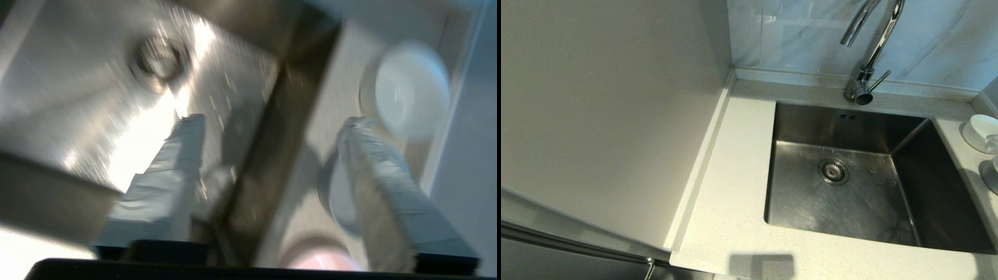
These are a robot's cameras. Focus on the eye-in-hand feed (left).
### Estimate the distance between the camera and the spot at pixel 228,201.
50.0 cm

### What's the length of the vector from the spot at pixel 215,212 to the spot at pixel 228,201?
3.1 cm

### Depth to the spot at pixel 215,212, please.
49.4 cm

